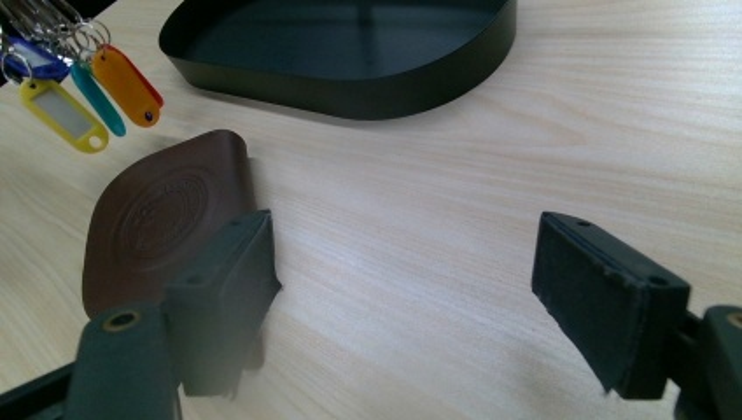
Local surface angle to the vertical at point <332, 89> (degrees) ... 2
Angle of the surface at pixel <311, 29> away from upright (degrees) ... 89
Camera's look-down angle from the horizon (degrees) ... 51
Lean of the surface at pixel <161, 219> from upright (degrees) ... 90
